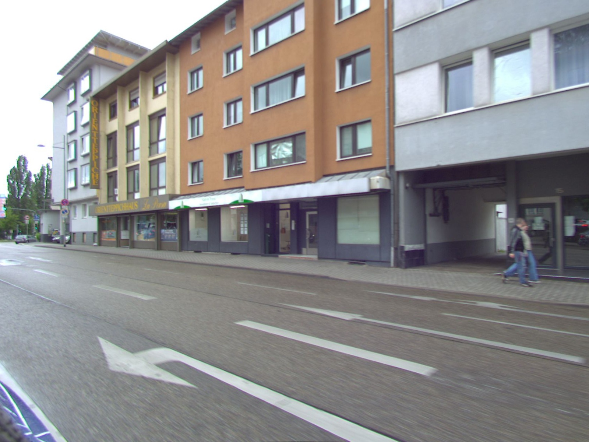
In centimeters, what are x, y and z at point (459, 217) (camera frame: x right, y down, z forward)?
(778, -17, 1708)

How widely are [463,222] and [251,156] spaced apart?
10.7m

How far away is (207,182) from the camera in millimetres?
21210

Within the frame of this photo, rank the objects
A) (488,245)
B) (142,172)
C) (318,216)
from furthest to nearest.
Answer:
(142,172) > (488,245) > (318,216)

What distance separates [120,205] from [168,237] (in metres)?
6.07

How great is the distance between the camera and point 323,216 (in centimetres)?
1548

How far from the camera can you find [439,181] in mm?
13748

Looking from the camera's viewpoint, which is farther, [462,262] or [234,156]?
[234,156]

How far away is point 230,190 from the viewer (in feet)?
64.6

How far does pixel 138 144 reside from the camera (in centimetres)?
2634

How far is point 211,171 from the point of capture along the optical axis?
21.0 m

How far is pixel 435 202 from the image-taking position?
14.8 metres

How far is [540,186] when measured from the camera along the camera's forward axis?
38.3 feet

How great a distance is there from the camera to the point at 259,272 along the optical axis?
14.0m

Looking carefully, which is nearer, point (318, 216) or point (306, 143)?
point (306, 143)

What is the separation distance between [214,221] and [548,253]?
626 inches

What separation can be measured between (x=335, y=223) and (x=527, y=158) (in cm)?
712

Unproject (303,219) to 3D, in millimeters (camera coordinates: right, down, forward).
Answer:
(432, -65, 17668)

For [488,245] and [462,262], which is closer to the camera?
[462,262]

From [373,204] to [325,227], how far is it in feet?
7.93

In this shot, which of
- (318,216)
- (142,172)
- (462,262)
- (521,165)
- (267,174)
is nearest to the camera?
(521,165)

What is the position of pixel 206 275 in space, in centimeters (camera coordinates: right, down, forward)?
(-297, 180, 1250)

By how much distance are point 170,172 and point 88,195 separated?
1458 centimetres
